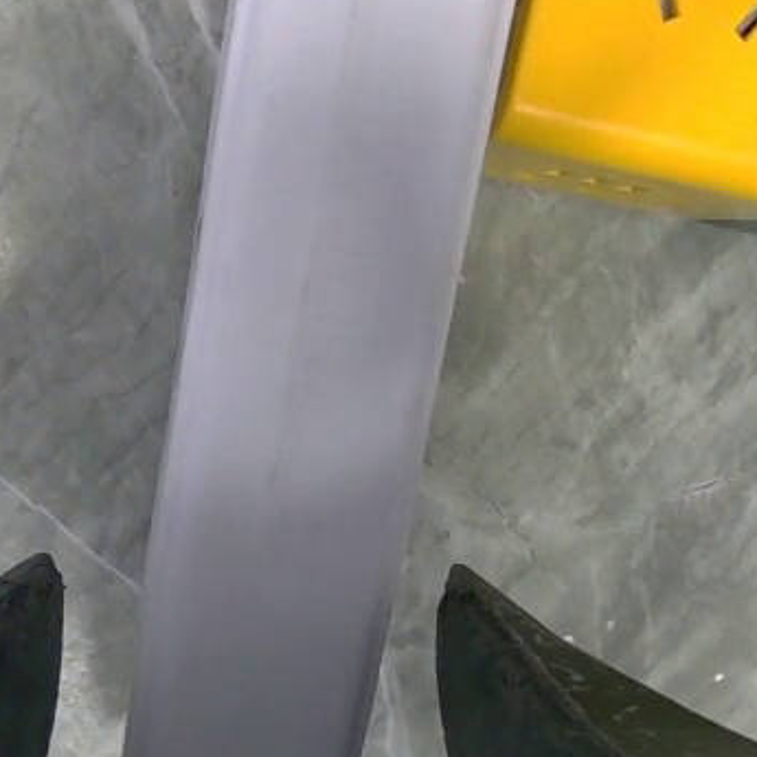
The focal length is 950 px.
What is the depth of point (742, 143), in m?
0.127
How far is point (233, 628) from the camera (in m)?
0.114
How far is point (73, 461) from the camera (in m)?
0.185
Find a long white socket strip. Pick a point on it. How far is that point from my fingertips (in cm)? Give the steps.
Where the fingertips would meet: at (250, 580), depth ≈ 14.9 cm
Long white socket strip: at (365, 14), depth ≈ 9.9 cm
Forward = object depth − fingertip depth = 9.9 − 14.9 = -5.0 cm
Right of the fingertips ≈ 1.4 cm
Down from the fingertips ≈ -6.5 cm
Total distance = √(forward² + right² + down²) = √((-5.0)² + 1.4² + (-6.5)²) = 8.3 cm
